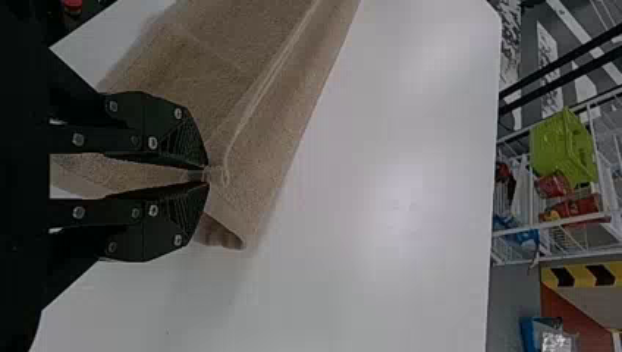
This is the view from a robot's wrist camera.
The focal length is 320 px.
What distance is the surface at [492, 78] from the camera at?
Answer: Somewhere near 72.6 cm.
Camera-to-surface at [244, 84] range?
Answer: The camera is 35.7 cm from the surface at [244, 84].
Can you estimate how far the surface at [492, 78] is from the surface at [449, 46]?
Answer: Roughly 14.2 cm in a straight line.
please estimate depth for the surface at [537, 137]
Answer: It's 169.3 cm away.
